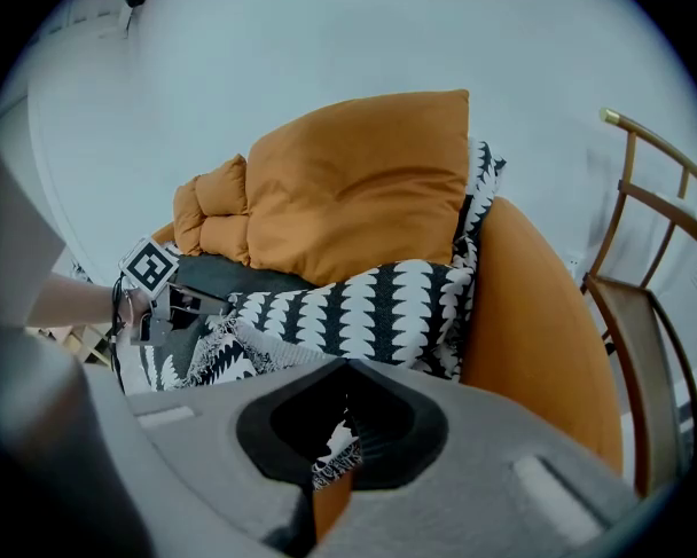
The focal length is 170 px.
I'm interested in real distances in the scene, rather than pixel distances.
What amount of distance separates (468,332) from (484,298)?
0.057 meters

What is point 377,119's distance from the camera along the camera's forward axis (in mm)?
196

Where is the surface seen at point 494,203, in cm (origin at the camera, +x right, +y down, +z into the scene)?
(27.0, -13.8, 24.7)

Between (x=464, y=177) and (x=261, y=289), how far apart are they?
1.440ft

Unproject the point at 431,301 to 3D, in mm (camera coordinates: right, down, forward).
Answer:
(95, 27, 187)

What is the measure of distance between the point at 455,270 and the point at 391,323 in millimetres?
105

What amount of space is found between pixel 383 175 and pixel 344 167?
6.4 cm

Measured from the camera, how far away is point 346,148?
0.736 feet

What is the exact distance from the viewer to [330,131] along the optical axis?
0.743 ft

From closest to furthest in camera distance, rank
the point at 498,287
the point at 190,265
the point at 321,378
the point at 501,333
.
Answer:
the point at 321,378
the point at 501,333
the point at 498,287
the point at 190,265

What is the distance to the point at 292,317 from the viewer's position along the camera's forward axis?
0.792 feet

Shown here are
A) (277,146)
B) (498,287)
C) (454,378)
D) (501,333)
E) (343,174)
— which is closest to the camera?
(501,333)

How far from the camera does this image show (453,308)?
0.199 meters

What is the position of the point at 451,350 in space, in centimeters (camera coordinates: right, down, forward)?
(14.9, 10.5, 22.3)

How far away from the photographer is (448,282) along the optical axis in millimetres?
193

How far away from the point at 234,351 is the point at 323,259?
19.9 cm

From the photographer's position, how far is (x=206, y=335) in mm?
247

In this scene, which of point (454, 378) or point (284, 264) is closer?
point (454, 378)

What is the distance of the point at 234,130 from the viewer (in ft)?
1.419

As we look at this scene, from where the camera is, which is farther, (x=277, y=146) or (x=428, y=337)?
(x=277, y=146)

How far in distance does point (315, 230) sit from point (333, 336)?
0.179 m

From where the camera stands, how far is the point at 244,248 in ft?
1.602

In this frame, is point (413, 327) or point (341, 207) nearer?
point (413, 327)
